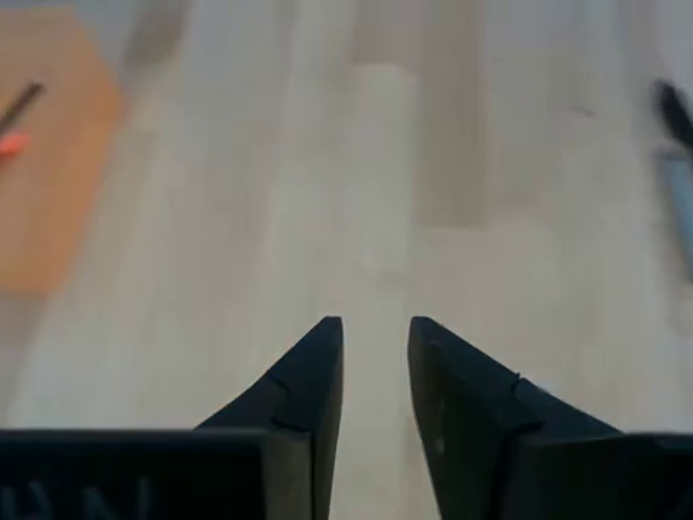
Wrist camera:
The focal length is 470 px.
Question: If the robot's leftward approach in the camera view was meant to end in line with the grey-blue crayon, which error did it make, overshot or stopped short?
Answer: Overshot.

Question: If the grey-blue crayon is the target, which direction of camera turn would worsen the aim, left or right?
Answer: Left.

